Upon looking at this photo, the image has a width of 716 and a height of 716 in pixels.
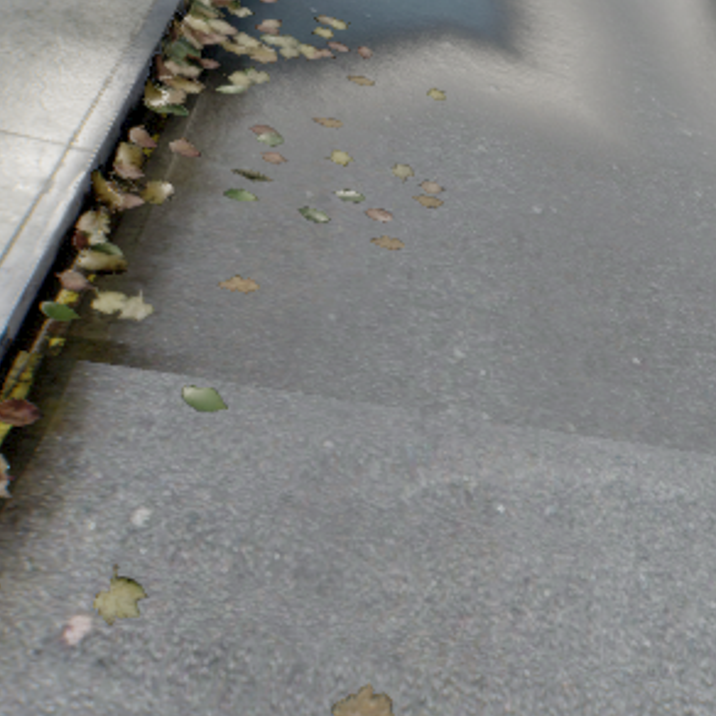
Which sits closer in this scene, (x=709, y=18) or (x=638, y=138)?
(x=638, y=138)

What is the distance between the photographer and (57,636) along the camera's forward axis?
2.93 meters

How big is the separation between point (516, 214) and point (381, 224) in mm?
931

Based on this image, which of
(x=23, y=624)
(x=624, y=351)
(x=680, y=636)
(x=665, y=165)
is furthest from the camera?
(x=665, y=165)

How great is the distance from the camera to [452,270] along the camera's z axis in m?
4.44

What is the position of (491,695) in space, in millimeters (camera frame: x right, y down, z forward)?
(520, 1249, 2988)

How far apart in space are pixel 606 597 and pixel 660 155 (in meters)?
3.78

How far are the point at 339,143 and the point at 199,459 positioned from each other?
2.45 meters

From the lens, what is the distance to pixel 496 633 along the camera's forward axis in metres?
3.14

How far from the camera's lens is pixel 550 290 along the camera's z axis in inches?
177

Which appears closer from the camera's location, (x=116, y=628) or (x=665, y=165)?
(x=116, y=628)

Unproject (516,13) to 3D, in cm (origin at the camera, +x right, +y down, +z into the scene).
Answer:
(146, -316, 682)

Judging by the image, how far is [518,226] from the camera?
4.81 metres

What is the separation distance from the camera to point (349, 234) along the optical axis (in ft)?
14.7

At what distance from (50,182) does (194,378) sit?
1.25m

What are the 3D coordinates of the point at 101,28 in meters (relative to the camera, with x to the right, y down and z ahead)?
(-1.51, -2.02, 4.97)

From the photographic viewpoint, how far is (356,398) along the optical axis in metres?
3.76

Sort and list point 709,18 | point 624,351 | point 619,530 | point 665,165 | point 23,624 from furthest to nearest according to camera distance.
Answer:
point 709,18
point 665,165
point 624,351
point 619,530
point 23,624

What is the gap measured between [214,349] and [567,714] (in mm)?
2167

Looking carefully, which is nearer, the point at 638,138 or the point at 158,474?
the point at 158,474

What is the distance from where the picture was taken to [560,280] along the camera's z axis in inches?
179

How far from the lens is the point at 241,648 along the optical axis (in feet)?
9.78

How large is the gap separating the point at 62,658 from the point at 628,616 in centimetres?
213
